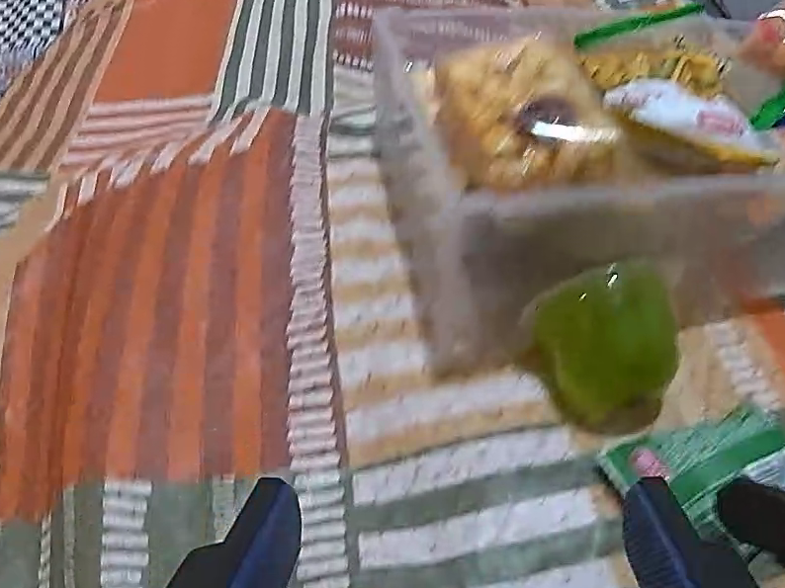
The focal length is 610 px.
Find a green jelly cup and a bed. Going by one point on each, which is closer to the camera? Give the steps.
Green jelly cup: pixel (608, 350), depth ≈ 19.1 cm
Bed: pixel (147, 286), depth ≈ 23.8 cm
Depths: 19.1 < 23.8
Closer: green jelly cup
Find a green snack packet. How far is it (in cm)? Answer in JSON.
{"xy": [720, 460], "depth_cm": 17.4}
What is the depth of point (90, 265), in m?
0.25
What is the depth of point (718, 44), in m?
0.26
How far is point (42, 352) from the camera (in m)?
0.25
